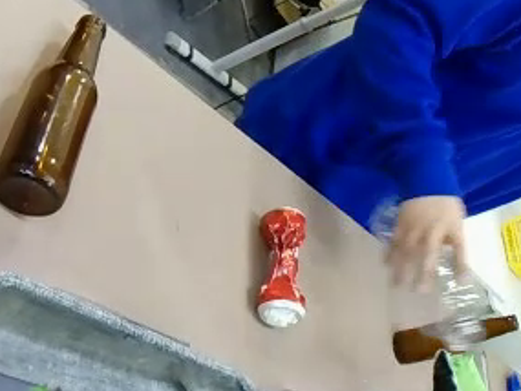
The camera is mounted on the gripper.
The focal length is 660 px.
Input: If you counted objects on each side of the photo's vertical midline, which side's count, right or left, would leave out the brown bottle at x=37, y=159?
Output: right
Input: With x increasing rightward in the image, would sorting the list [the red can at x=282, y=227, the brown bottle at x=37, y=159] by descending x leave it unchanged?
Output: yes
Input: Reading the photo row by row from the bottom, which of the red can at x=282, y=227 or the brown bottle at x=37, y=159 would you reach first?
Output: the red can
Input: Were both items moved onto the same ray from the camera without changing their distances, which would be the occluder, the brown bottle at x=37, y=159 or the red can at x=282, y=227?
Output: the brown bottle
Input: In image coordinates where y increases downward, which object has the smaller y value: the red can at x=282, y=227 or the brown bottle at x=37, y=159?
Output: the brown bottle
